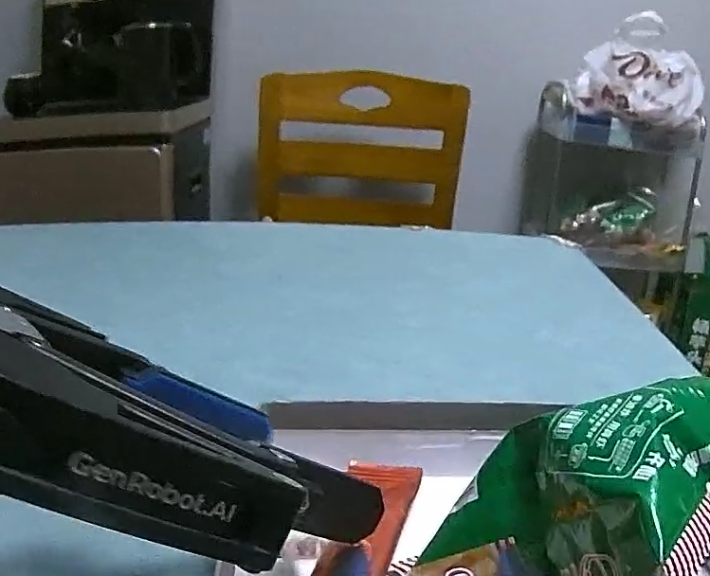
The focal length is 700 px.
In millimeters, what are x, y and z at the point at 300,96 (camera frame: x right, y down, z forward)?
(-121, -406, 1454)

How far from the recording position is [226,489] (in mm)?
151

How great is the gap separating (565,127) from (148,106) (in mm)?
865

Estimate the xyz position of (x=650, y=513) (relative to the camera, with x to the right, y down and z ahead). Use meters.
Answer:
(0.082, 0.062, 0.177)

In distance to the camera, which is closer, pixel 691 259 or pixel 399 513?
pixel 399 513

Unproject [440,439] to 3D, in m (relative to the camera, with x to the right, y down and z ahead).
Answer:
(0.039, 0.069, 0.318)

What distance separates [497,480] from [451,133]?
4.131ft

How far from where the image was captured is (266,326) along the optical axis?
19.55 inches

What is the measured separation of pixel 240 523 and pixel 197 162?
1.447 m

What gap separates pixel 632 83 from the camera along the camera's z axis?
4.296ft

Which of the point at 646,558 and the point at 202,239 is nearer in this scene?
the point at 646,558

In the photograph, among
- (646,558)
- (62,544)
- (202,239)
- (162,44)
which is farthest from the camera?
(162,44)

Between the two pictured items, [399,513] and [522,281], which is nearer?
[399,513]

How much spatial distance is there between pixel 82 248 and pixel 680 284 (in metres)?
1.365

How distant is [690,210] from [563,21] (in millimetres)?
526

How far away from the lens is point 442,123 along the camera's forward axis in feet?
4.695

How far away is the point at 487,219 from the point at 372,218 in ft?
1.082

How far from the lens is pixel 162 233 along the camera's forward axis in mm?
726

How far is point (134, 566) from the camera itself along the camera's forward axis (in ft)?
0.881

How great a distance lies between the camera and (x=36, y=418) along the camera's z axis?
13.0 cm

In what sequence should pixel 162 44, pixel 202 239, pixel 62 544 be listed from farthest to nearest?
pixel 162 44, pixel 202 239, pixel 62 544

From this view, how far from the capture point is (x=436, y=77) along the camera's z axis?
1.571 meters

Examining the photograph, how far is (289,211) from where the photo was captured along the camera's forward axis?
1518 mm
